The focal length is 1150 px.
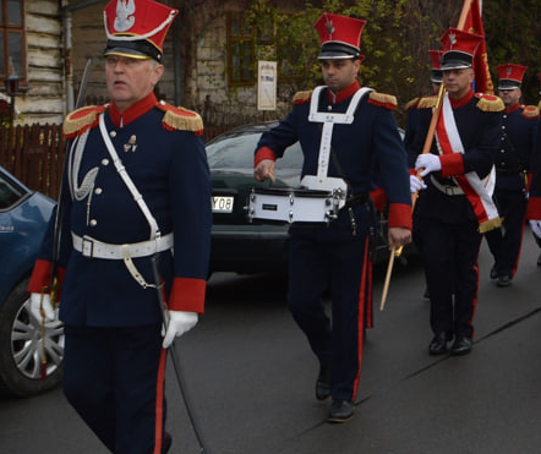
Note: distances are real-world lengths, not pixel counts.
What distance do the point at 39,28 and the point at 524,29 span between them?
14055 mm

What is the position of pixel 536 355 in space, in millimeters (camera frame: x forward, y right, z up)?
(7633, 1782, -864)

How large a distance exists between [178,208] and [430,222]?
3.66m

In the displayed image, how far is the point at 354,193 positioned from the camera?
19.9 feet

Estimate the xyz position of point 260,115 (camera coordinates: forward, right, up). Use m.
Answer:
(23.77, -0.22, 2.31)

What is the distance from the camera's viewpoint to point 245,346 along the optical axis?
7996mm

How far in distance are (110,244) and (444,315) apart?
376cm

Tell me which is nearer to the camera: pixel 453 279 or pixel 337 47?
pixel 337 47

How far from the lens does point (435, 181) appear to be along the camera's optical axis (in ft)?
25.4

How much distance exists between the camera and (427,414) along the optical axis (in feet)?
20.2

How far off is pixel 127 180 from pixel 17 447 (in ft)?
6.26

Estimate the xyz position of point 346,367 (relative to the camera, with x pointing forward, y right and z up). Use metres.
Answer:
(6.10, 0.41, -0.74)

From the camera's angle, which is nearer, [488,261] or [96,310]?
[96,310]

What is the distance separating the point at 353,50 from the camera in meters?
6.07

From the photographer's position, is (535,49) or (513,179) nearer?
(513,179)

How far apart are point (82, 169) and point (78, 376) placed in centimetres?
79

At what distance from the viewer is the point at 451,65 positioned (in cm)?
760

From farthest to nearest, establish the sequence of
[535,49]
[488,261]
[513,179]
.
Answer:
[535,49], [488,261], [513,179]

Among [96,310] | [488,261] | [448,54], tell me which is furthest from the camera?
[488,261]

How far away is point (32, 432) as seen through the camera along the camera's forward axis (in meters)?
5.92

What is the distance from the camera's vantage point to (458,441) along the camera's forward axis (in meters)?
5.67

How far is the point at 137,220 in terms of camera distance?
14.5 ft

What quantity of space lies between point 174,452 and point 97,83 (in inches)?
807
